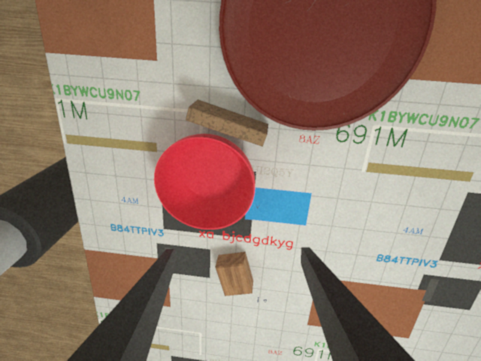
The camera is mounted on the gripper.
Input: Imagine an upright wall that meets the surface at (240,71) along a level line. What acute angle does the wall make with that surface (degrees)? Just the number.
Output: 66
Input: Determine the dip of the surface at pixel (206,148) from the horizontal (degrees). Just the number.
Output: 0
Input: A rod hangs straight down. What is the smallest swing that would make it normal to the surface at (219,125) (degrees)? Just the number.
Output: 0
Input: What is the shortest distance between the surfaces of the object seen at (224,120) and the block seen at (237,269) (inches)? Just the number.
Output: 5.6
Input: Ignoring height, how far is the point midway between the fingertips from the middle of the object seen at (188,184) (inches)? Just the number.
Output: 2.1
